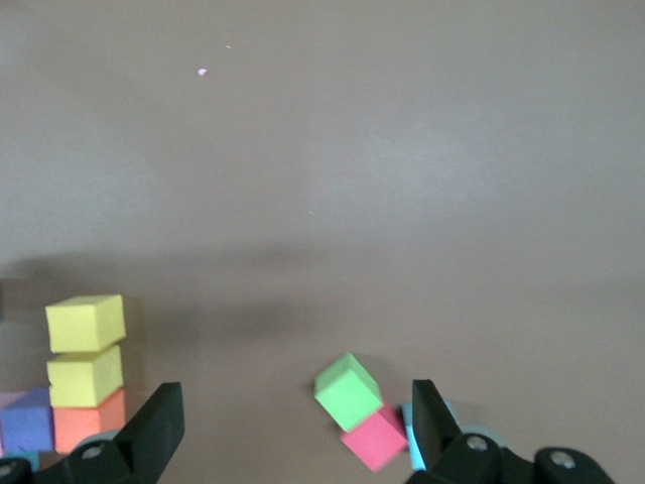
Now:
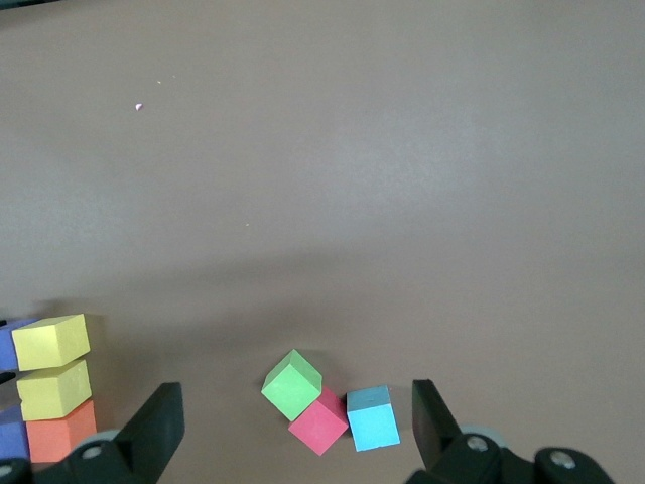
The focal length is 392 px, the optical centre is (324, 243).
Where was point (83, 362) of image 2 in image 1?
[117, 348]
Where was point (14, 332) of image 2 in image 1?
[49, 309]
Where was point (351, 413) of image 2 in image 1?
[409, 428]
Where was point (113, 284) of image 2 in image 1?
[156, 266]
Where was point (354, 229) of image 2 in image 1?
[428, 227]
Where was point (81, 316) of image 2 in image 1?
[118, 297]
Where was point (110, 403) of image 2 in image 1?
[141, 394]
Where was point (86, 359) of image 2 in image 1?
[120, 345]
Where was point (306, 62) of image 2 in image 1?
[394, 38]
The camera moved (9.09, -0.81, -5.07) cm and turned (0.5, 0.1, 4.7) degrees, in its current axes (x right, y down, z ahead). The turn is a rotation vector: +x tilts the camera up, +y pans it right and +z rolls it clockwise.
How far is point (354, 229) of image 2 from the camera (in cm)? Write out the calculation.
Match in image 1: (428, 227)
Lens distortion: small
Without the rotation = (428, 227) rotated by (-0.5, -0.1, -4.7) degrees = (426, 222)
Parallax in x = 426 − 354 = 72 px
Pixels from centre = 426 − 324 = 102 px
Depth = (focal length × move right − pixels from centre × move ahead) ÷ parallax = (392 × 9.09 − 102 × (-5.07)) ÷ 72 = (3563.28 − (-517.14)) ÷ 72 = 4080.42 ÷ 72 = 56.7 cm
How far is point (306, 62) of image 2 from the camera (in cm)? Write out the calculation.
Match in image 1: (394, 38)
Lens distortion: small
Without the rotation = (394, 38) rotated by (-0.5, -0.1, -4.7) degrees = (376, 37)
Parallax in x = 376 − 306 = 70 px
Pixels from centre = 376 − 324 = 52 px
Depth = (focal length × move right − pixels from centre × move ahead) ÷ parallax = (392 × 9.09 − 52 × (-5.07)) ÷ 70 = (3563.28 − (-263.64)) ÷ 70 = 3826.92 ÷ 70 = 54.7 cm
